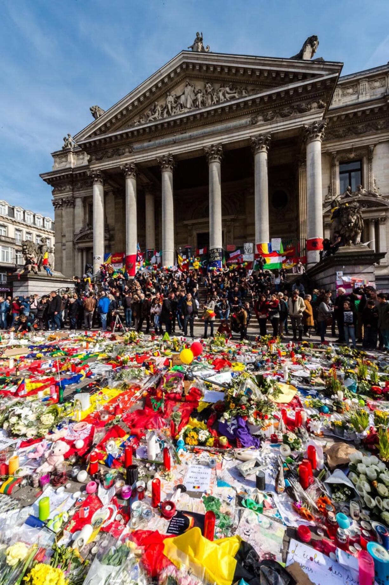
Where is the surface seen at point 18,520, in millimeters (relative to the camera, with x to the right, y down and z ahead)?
(-1562, 2021, 2309)

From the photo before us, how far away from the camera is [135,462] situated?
3.12 metres

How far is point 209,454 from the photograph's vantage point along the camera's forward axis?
3.26 metres

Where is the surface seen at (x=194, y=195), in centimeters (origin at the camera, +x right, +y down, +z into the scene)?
(-2, -1025, 2758)

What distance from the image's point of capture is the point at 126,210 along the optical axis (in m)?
23.2

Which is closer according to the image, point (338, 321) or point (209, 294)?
point (338, 321)

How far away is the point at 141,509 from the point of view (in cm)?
241

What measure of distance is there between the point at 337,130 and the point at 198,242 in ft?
49.5

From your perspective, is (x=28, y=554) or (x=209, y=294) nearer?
(x=28, y=554)

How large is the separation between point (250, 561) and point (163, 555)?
2.13 ft

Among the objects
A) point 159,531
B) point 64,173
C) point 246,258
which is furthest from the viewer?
point 64,173

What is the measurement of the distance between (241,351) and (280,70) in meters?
20.1

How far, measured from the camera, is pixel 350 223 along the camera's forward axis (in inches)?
437

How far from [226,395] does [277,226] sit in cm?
2302

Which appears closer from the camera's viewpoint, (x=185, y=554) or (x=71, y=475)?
(x=185, y=554)

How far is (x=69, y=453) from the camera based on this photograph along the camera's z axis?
3209 millimetres

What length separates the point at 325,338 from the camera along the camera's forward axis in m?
9.99

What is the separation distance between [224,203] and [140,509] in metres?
26.7

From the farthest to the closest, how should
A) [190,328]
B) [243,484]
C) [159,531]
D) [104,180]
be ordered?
[104,180] > [190,328] > [243,484] > [159,531]

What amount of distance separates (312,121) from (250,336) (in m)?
16.1

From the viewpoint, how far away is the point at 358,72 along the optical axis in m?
20.5

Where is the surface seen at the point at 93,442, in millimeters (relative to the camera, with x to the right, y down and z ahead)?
(-1302, 1920, 3334)

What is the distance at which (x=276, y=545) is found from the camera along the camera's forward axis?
6.96 ft
